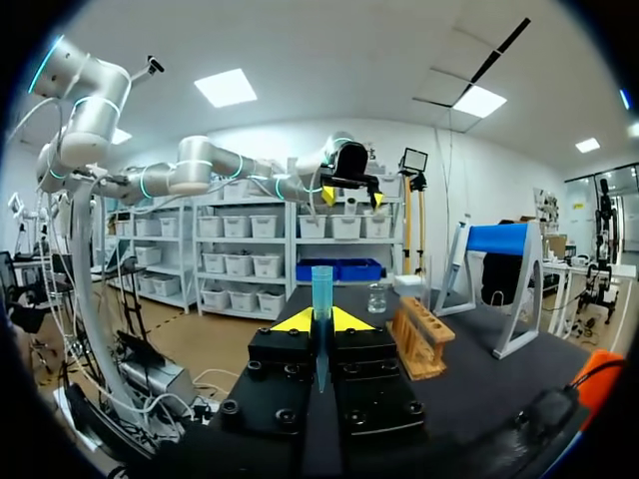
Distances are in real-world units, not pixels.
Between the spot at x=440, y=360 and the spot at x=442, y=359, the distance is 4.6 cm.
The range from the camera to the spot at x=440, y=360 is 27.8 cm.
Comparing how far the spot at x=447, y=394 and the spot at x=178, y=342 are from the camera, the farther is the spot at x=178, y=342.
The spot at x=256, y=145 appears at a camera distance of 268.3 cm.
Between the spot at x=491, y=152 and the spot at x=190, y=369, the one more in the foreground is the spot at x=190, y=369.
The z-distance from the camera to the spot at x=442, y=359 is 30.8 cm.
